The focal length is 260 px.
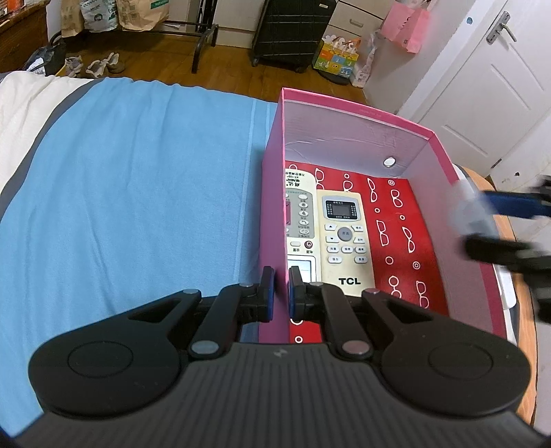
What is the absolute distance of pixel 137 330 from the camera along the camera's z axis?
0.062 metres

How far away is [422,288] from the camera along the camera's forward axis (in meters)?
0.245

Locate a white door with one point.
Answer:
[482, 86]

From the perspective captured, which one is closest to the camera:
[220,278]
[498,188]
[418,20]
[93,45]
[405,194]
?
[220,278]

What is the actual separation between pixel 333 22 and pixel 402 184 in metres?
1.491

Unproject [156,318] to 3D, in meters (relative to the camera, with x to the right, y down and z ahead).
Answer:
(-0.041, 0.036, 0.075)

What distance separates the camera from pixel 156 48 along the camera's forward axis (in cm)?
115.5

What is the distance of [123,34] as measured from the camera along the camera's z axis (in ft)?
3.745

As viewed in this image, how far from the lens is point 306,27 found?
111.6 centimetres

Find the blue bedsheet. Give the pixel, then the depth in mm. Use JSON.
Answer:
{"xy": [137, 172], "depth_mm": 268}

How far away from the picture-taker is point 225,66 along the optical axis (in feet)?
3.978

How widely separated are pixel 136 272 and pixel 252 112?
279mm

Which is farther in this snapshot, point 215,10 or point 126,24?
point 215,10

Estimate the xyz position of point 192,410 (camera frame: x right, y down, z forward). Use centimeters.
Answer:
(-1.7, 4.0, 3.9)

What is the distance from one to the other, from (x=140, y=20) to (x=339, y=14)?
1150mm

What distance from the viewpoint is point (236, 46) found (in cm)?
135.7

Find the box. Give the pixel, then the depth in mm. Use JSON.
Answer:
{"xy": [348, 114], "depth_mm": 270}

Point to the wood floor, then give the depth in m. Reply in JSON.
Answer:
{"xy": [227, 80], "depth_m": 1.147}

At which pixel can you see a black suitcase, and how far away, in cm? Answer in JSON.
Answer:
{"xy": [293, 33], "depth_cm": 114.7}

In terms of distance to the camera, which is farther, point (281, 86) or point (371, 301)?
point (281, 86)

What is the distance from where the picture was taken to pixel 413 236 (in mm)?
281

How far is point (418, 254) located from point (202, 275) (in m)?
0.239
